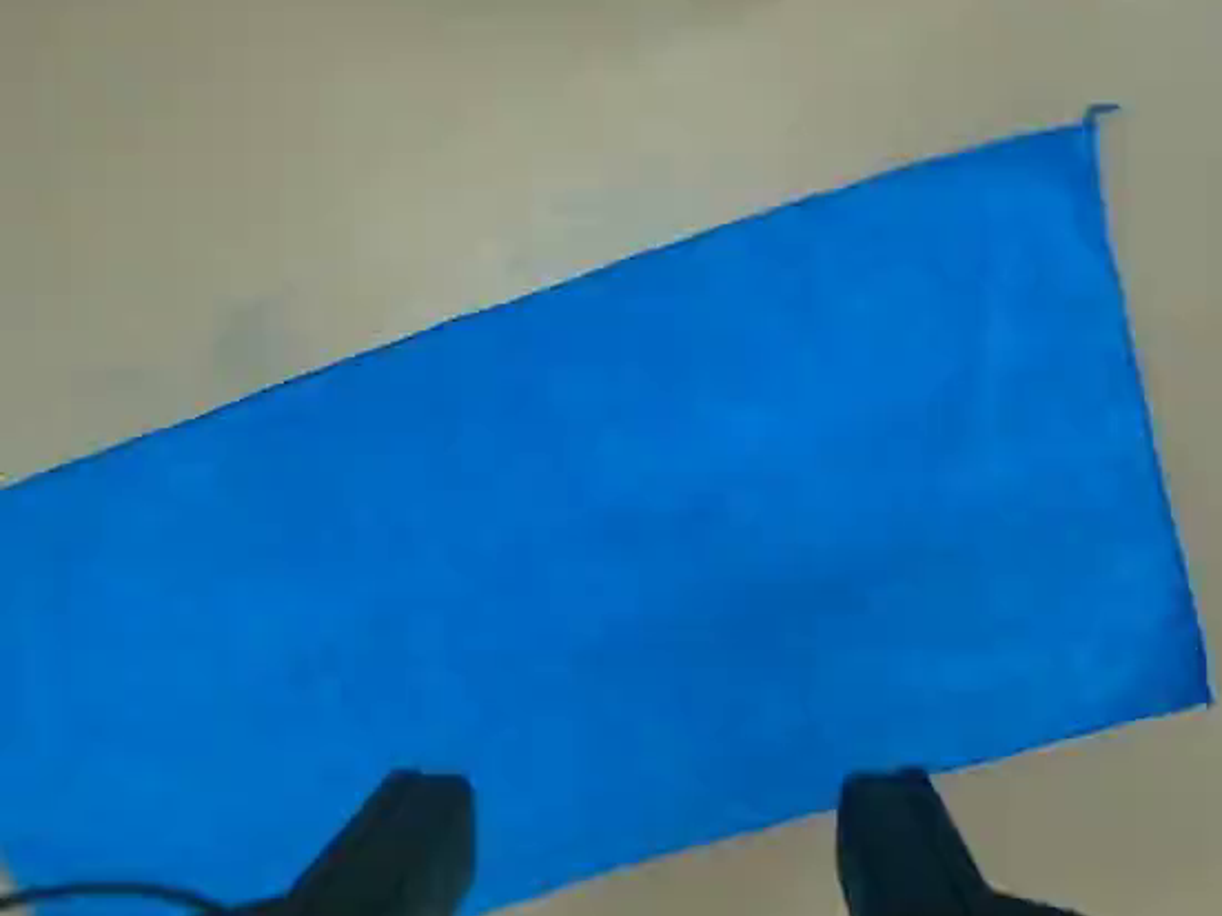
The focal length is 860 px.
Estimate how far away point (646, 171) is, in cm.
45.4
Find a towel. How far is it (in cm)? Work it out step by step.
Position in the image: (624, 511)
Edges: (495, 309), (653, 857)
Size in pixels = √((653 - 495)² + (857 - 309)²) = 570 px
Real size ≈ 33.8 cm
Depth = focal length × real size / size in pixels = 860 × 33.8 / 570 = 51.0 cm
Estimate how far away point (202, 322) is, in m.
0.466
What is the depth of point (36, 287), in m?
0.461
